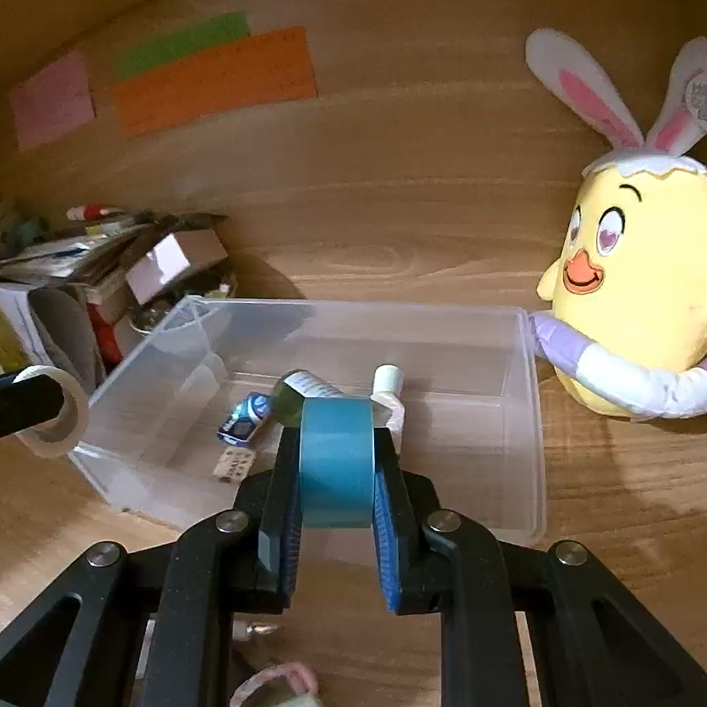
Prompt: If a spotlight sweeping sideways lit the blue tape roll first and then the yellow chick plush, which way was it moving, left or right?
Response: Right

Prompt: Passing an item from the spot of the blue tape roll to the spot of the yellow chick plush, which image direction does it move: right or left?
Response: Right

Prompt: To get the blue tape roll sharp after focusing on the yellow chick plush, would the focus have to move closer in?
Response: Yes

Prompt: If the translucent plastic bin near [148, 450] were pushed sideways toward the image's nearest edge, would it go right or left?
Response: Left

